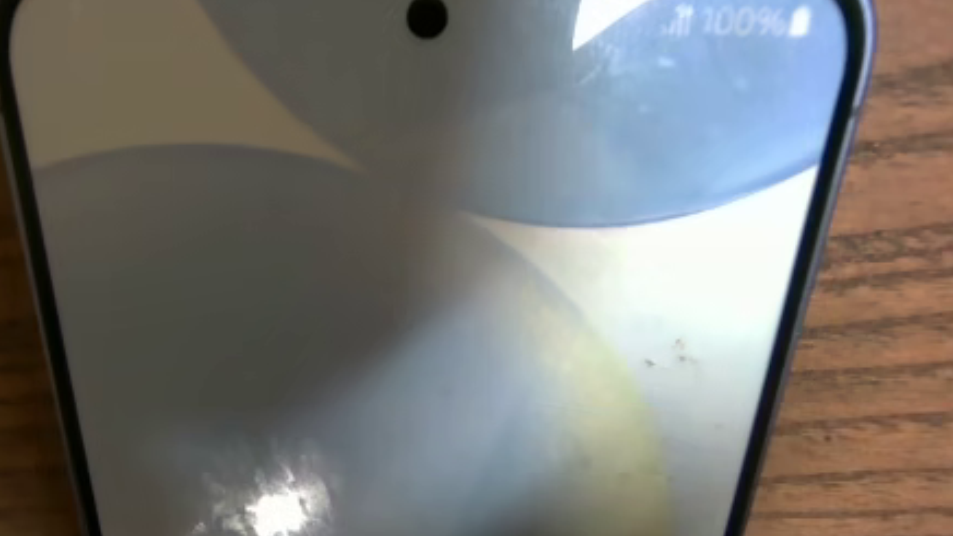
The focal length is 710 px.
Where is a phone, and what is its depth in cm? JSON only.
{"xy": [422, 213], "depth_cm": 6.4}
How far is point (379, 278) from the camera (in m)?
0.067
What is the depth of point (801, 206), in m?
0.063
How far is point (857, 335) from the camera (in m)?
0.080
